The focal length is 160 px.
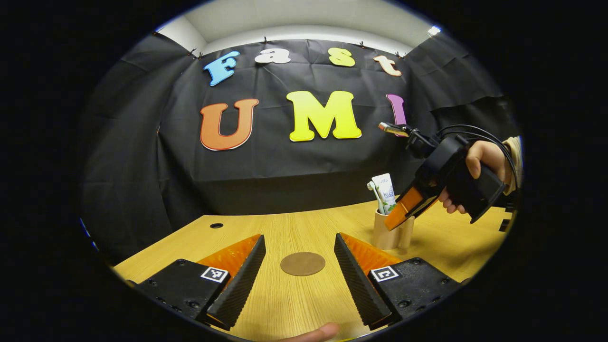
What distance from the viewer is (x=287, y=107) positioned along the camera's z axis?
2.094ft

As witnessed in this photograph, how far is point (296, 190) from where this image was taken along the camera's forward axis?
64.5 centimetres

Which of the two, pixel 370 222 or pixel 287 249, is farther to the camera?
pixel 370 222

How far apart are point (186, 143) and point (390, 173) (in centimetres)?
101.6

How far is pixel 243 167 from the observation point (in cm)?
60.2

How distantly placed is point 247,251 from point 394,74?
1.252m

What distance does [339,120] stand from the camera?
0.662m

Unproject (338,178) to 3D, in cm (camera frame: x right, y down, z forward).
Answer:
(16.5, 2.0, 66.4)

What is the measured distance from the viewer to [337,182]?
665 millimetres

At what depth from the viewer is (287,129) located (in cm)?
64.1

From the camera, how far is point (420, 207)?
0.567 ft

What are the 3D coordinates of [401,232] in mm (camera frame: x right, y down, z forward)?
(212, 140, 251)

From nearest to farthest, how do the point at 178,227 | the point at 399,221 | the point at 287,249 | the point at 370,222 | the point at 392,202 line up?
the point at 399,221 < the point at 392,202 < the point at 287,249 < the point at 370,222 < the point at 178,227

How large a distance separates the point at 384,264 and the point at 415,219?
0.445m

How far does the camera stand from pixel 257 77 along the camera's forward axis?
0.630 m

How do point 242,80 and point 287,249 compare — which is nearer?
point 287,249

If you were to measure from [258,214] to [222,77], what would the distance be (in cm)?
84.9

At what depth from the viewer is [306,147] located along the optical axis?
2.133ft

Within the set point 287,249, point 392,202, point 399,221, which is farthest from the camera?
point 287,249

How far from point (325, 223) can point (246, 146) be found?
1.550 feet

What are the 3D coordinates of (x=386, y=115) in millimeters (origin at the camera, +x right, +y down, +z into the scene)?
(471, -371, 685)

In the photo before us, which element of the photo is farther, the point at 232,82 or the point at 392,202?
the point at 232,82

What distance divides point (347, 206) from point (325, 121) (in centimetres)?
45.8
